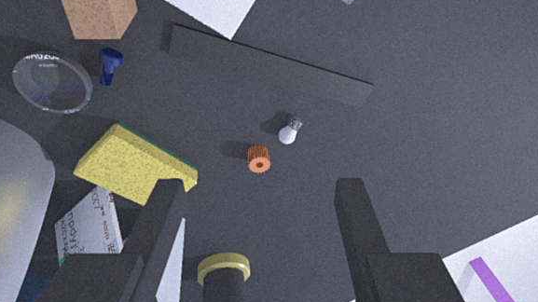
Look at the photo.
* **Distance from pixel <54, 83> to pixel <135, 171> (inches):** 4
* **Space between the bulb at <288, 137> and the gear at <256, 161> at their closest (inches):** 1
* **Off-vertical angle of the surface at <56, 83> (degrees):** 90
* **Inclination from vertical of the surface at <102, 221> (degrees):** 26
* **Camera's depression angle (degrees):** 48
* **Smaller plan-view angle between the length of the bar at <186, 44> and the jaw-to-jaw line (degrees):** 22
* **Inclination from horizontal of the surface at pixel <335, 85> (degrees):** 0
